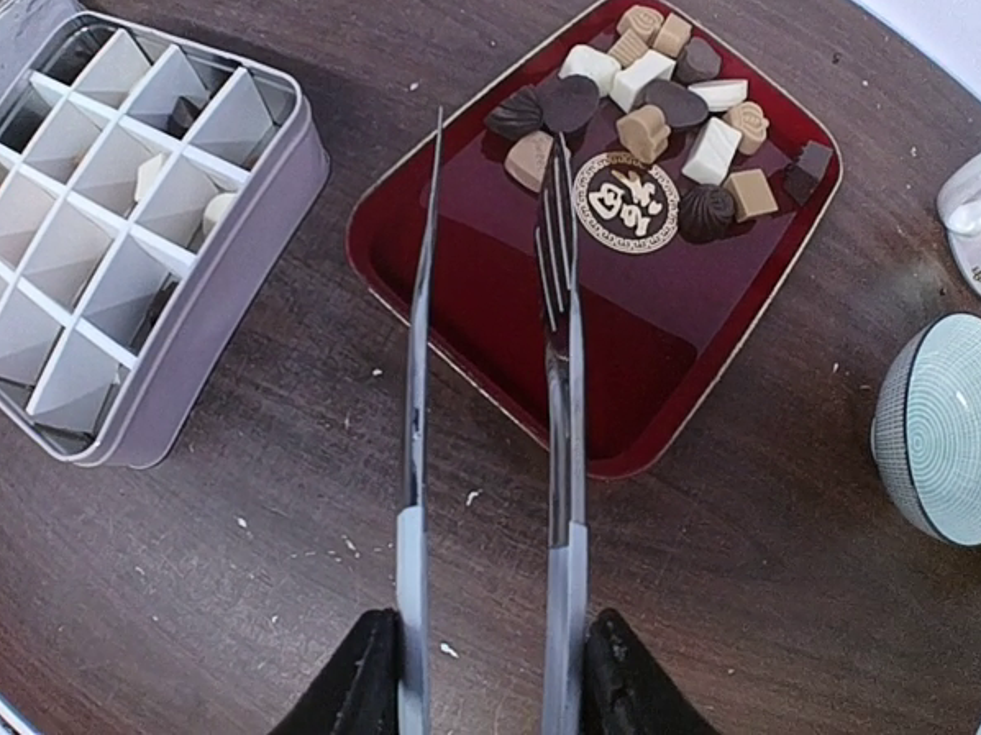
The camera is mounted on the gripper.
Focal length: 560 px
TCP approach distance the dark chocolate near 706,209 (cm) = 18.6
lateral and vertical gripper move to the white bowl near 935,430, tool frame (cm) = right: 24.5, down: 5.2
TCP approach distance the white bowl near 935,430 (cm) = 12.9
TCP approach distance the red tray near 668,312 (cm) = 17.1
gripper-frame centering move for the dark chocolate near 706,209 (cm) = right: 10.4, up: 4.4
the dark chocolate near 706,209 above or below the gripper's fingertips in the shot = above
